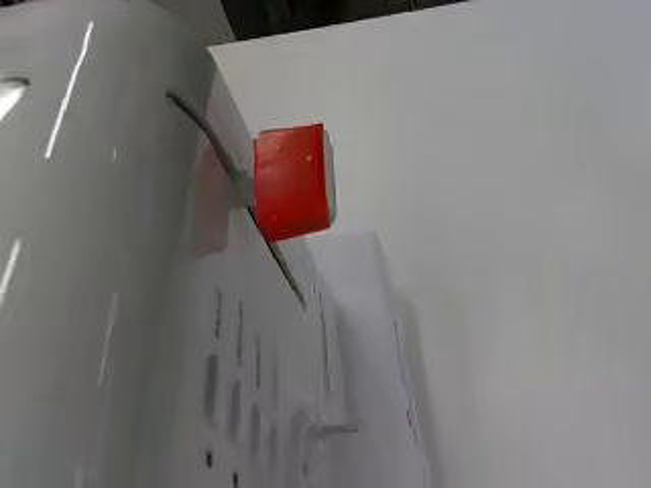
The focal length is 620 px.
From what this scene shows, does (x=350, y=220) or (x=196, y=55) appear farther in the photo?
(x=350, y=220)

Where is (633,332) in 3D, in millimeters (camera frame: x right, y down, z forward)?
(154, 45, 314)

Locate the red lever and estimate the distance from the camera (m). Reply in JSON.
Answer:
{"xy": [293, 184], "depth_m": 0.163}

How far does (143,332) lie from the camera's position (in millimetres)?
112

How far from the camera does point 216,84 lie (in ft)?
0.573

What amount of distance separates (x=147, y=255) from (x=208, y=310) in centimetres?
2.2

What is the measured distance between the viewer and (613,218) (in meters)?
0.354

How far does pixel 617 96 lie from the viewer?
405mm

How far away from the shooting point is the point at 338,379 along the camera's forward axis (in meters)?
0.264

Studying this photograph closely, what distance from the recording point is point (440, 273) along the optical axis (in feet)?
1.171

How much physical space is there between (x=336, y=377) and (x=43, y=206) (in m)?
0.170

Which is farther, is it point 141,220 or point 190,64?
point 190,64

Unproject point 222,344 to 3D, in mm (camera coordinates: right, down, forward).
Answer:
(-24, 23, 141)

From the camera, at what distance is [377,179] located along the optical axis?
407 mm

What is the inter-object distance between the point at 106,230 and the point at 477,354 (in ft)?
0.807

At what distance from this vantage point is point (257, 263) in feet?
0.590

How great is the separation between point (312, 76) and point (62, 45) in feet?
1.157

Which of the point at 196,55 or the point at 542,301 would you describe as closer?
the point at 196,55
